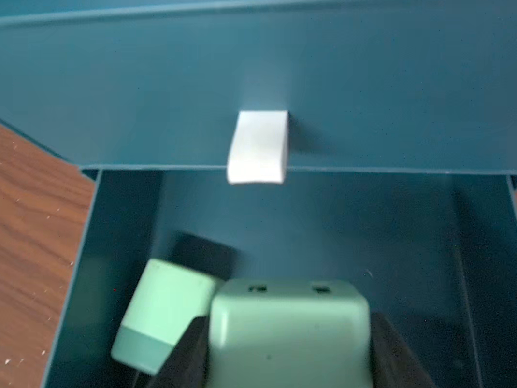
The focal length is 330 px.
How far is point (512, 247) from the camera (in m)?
0.14
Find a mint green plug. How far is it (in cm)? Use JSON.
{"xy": [287, 340], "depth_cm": 7.8}
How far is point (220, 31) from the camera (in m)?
0.07
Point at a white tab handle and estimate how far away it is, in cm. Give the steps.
Position in the image: (257, 148)
Edge pixels: (257, 110), (257, 182)
Size in the image = 182 - 110 = 72 px
Actual size ≈ 2.0 cm
Depth = focal length × actual size / size in the image = 330 × 2.0 / 72 = 9.2 cm
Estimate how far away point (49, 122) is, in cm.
10.4
